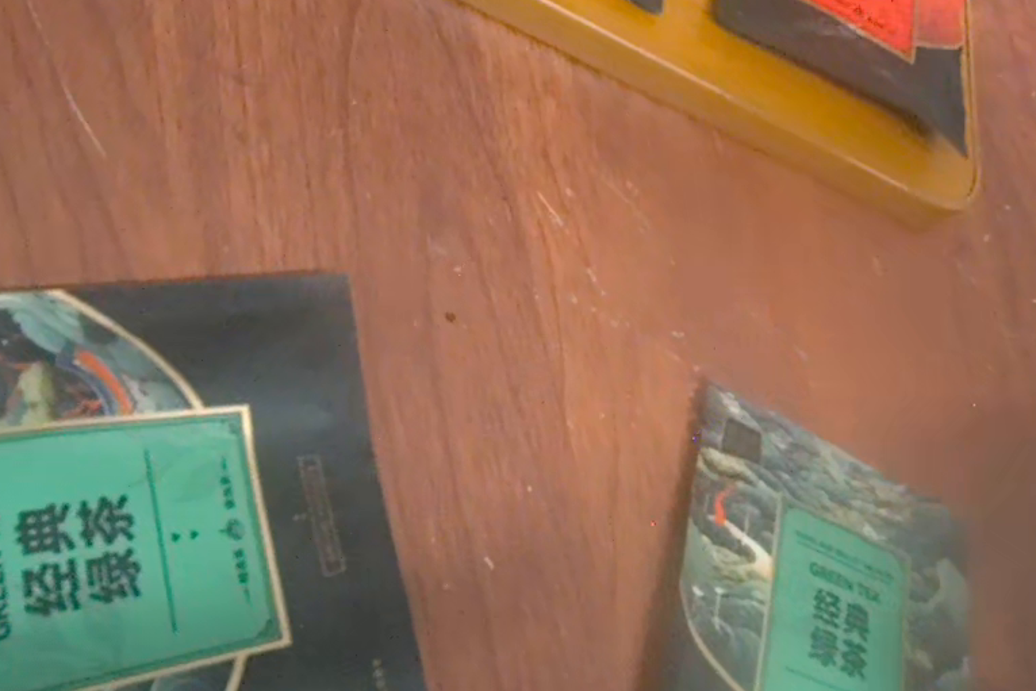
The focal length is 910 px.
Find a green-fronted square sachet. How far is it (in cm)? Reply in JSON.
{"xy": [66, 545], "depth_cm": 13.4}
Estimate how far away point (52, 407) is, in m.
0.140
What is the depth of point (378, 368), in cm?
16.9
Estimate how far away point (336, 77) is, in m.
0.184
